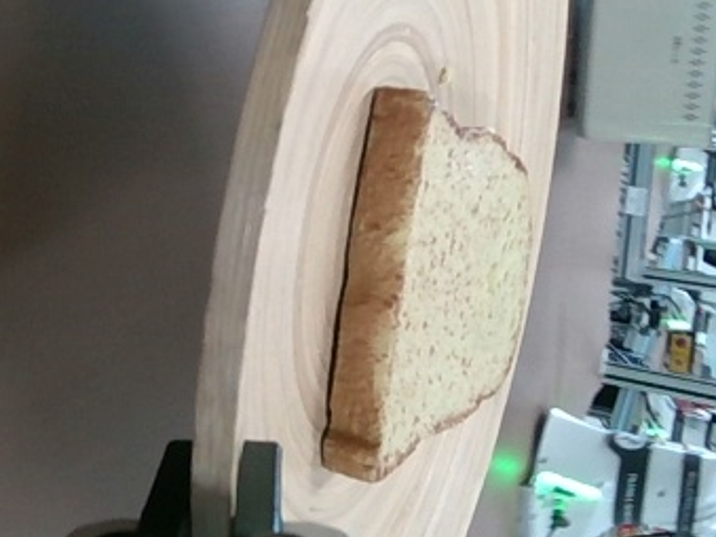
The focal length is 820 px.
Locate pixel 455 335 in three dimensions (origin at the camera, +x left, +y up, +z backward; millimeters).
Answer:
(-34, -23, -297)

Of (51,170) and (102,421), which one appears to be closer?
(51,170)

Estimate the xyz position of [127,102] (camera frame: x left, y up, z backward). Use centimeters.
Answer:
(8.4, 6.1, -29.0)

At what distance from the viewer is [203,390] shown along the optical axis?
13.5cm

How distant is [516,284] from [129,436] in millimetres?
172

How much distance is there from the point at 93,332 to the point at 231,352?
0.179m

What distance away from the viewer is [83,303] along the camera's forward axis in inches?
11.24

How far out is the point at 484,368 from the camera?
1.105ft

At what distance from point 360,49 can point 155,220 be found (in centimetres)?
13.5

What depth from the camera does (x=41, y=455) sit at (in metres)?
0.278

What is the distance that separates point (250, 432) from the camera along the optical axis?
19.3cm

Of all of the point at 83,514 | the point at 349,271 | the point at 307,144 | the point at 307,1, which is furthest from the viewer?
the point at 83,514

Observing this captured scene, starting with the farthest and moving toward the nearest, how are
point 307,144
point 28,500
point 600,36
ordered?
1. point 600,36
2. point 28,500
3. point 307,144

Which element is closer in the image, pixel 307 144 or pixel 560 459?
pixel 307 144

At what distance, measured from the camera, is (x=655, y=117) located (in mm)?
1050

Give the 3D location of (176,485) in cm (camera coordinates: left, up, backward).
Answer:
(3.2, -3.8, -14.3)

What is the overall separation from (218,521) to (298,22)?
3.25 inches

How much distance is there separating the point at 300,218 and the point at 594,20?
938 mm

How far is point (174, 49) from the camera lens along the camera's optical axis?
0.311m

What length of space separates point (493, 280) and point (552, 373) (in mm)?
963

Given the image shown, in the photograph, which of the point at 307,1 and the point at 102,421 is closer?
the point at 307,1

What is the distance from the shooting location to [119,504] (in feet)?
1.062

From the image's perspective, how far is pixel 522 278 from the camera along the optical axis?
1.191ft
